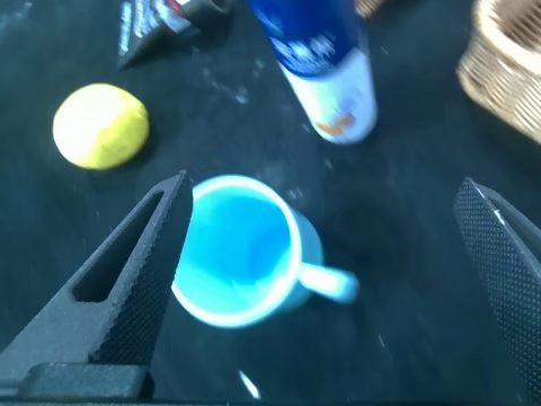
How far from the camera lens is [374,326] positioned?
0.253m

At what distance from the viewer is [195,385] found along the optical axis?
0.288 meters

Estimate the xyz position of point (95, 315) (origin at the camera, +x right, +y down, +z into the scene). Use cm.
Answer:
(-3.6, 2.3, 7.7)

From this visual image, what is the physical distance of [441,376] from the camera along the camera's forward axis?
0.762 feet

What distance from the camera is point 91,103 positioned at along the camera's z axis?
31.7 centimetres

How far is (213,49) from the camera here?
1.149ft

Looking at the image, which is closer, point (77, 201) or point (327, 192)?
point (327, 192)

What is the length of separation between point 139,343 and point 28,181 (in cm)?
37.6

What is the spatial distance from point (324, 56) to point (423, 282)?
0.544 feet

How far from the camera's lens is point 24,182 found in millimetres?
392

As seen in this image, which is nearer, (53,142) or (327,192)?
(327,192)

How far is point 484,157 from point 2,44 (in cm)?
52.8

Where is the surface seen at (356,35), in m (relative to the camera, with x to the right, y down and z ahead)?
(0.044, -0.084, 0.182)

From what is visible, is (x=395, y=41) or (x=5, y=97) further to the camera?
(x=5, y=97)

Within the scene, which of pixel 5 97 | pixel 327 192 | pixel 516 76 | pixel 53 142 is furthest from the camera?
pixel 5 97

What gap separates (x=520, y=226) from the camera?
0.092m

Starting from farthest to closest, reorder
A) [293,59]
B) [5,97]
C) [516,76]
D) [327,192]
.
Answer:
[5,97], [327,192], [516,76], [293,59]

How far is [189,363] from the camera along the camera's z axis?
29.3 centimetres

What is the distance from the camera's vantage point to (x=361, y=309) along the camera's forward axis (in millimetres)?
259

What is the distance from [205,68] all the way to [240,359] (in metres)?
0.258

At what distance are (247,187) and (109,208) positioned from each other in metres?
0.200

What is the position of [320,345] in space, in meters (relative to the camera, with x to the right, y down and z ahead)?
(0.037, 0.104, 0.263)

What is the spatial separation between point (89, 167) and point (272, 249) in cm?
18.1
